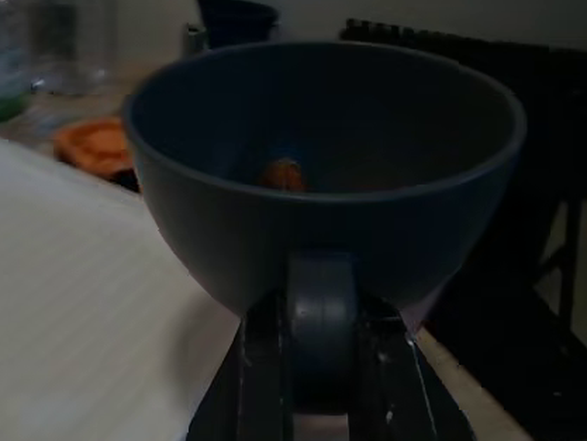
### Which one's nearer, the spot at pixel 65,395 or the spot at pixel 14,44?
the spot at pixel 65,395

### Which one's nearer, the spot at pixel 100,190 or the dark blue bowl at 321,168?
the dark blue bowl at 321,168

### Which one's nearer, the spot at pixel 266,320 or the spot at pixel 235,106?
the spot at pixel 266,320

